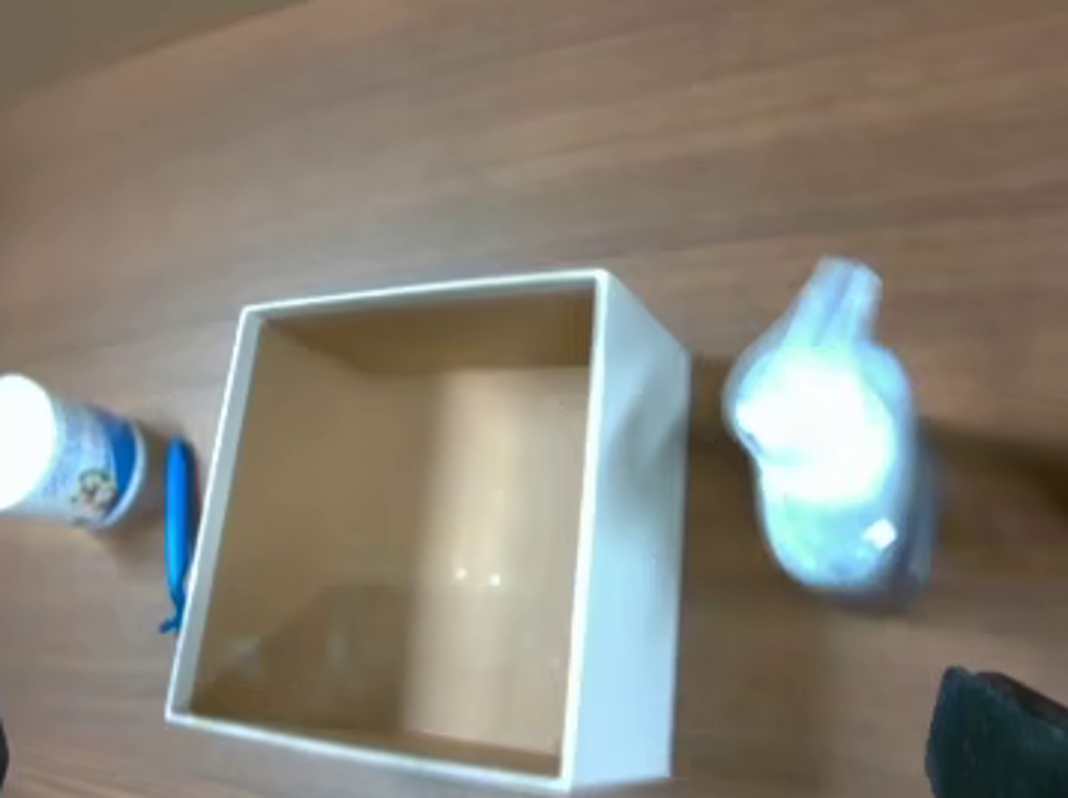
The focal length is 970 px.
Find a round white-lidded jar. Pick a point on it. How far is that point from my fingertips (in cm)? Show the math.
Where the fingertips would meet: pixel (488, 711), depth ≈ 9.5 cm
Round white-lidded jar: pixel (43, 458), depth ≈ 55.0 cm
Ahead = object depth − fingertip depth = 55.0 − 9.5 = 45.5 cm
Right of the fingertips ≈ -25.4 cm
Down from the fingertips ≈ 2.4 cm
Distance = √(ahead² + right² + down²) = √(45.5² + (-25.4)² + 2.4²) = 52.2 cm
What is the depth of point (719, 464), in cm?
44.1
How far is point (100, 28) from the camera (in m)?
0.766
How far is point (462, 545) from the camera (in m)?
0.491
